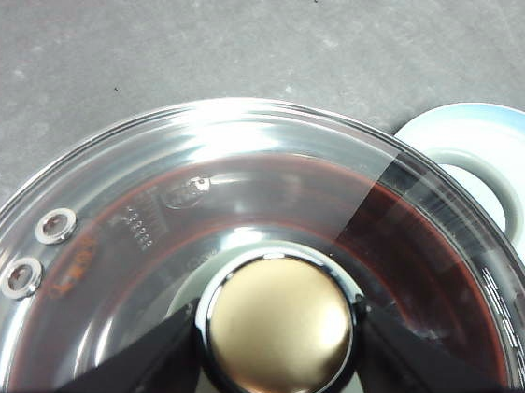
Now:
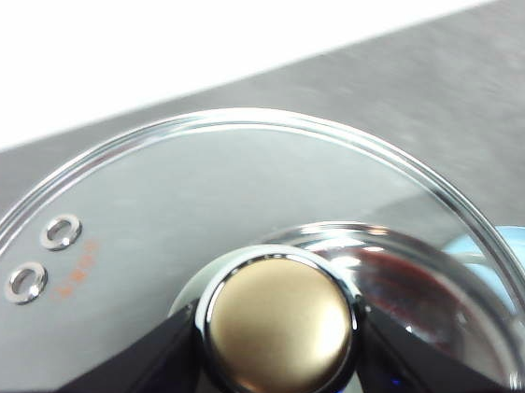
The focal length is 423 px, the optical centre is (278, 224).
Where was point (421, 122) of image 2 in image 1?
out of view
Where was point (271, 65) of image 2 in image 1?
out of view
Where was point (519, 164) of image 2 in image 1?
[468, 16]
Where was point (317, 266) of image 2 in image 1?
moved
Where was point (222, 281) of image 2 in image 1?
moved
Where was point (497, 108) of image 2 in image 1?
out of view
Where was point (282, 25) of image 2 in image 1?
out of view
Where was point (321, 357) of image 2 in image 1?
moved
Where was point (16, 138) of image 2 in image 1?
out of view
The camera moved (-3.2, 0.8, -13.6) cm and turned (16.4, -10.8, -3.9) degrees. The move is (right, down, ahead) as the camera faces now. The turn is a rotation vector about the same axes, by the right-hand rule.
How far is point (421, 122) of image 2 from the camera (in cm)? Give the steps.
Same point in image 1: out of view, so can't triangulate
Estimated depth ≈ 66.5 cm
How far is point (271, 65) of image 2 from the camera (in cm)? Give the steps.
Same point in image 1: out of view, so can't triangulate
Estimated depth ≈ 77.3 cm
